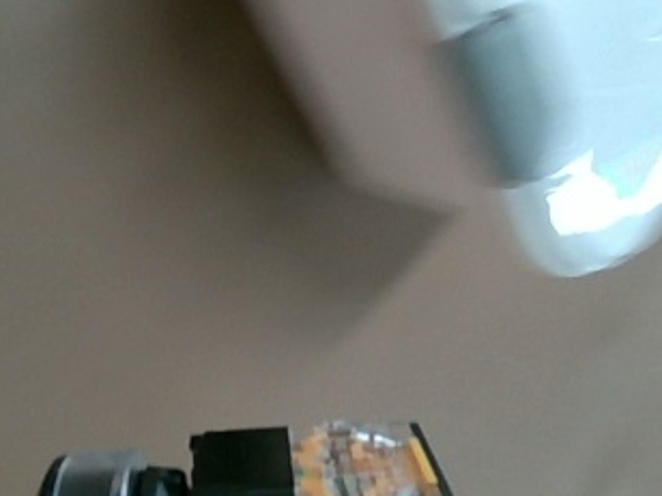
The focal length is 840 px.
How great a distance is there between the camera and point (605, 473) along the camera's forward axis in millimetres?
741

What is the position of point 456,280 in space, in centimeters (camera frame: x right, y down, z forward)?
(8.2, 2.1, 55.3)

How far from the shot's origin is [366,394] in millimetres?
508

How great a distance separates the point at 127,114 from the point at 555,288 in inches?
15.24

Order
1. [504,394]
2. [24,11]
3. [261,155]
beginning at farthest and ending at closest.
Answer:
1. [504,394]
2. [261,155]
3. [24,11]

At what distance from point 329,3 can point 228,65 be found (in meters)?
0.08

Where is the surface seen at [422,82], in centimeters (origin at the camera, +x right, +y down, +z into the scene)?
(3.5, -6.4, 32.1)

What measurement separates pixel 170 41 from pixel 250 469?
279 millimetres

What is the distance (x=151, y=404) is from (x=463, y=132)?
0.20 metres

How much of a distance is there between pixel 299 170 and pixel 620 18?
17.6 centimetres

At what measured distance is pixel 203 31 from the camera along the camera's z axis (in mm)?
391

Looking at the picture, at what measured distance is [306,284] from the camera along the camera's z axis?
461 millimetres

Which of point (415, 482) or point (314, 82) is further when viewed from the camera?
point (314, 82)

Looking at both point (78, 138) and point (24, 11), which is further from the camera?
point (78, 138)

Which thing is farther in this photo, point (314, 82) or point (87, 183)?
point (314, 82)

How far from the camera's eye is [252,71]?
1.358ft

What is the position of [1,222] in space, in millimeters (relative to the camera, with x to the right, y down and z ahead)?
(-136, -11, 338)

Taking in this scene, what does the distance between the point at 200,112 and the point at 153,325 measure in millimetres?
104

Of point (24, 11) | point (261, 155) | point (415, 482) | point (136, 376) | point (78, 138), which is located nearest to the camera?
point (415, 482)

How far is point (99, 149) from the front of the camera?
0.36 m

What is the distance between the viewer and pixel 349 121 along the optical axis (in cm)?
40.5

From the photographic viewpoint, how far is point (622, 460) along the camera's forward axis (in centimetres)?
76.1

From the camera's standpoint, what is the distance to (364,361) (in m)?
0.50
